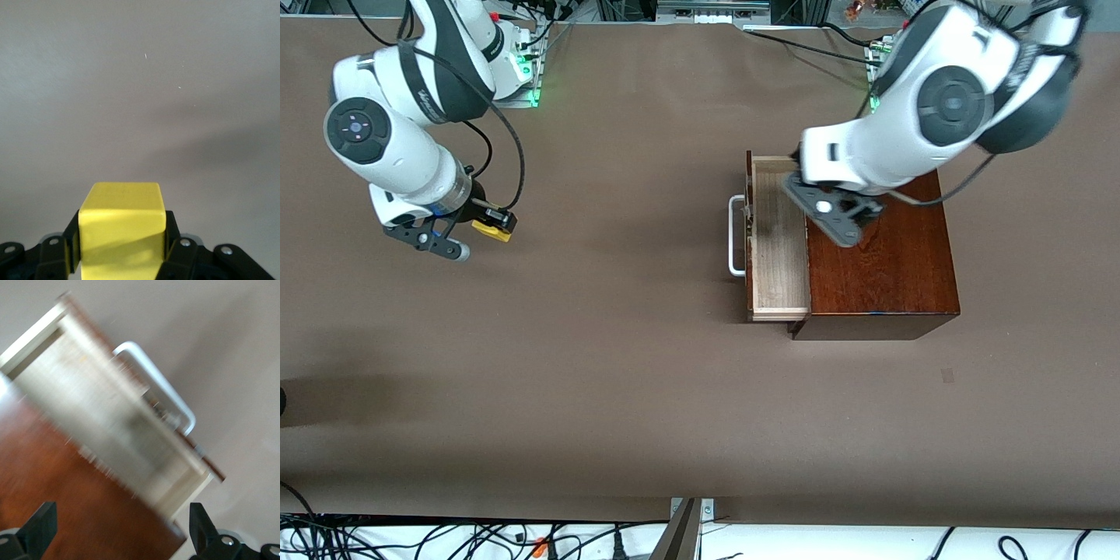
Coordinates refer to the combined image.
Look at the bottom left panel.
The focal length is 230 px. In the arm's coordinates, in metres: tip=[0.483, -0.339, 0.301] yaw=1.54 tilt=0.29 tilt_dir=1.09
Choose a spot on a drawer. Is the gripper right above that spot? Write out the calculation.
Drawer: at (112, 413)
Going straight down, the gripper lands at: (97, 436)
Gap right in the picture ≈ 0.024 m
Gap up in the picture ≈ 0.035 m
Picture right, in the arm's axes = (cos(yaw), sin(yaw)) = (cos(1.54), sin(1.54)) = (0.031, 1.000)
Picture up, in the arm's axes = (-sin(yaw), cos(yaw)) = (-1.000, 0.031)
Move = gap right · picture right + gap up · picture up = 0.024 · (0.031, 1.000) + 0.035 · (-1.000, 0.031) = (-0.034, 0.025) m
New position = tip + move = (0.483, -0.339) + (-0.034, 0.025) = (0.449, -0.314) m
Distance to move = √((-0.034)² + 0.025²) = 0.042 m
Lined up (within 0.02 m)? 0.042 ≥ 0.02, so no
